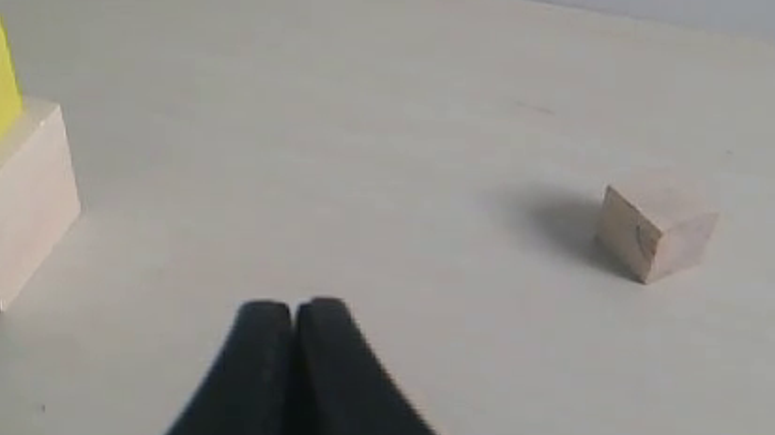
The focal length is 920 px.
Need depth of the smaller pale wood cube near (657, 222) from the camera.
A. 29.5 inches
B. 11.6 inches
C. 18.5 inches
C
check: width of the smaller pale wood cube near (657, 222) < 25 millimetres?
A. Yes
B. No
B
